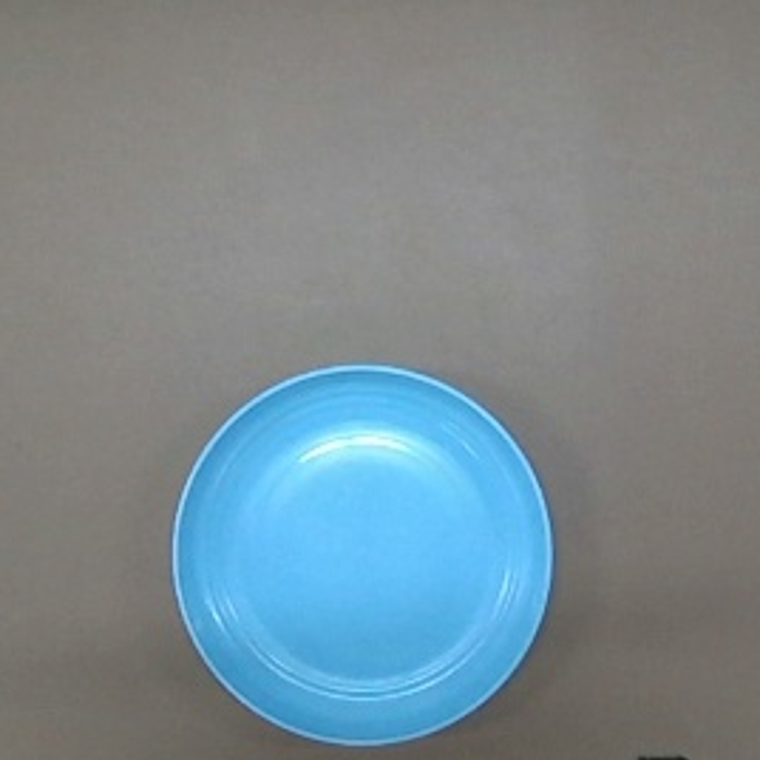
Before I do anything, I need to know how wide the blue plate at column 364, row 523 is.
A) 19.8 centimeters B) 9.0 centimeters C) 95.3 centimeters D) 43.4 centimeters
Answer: A
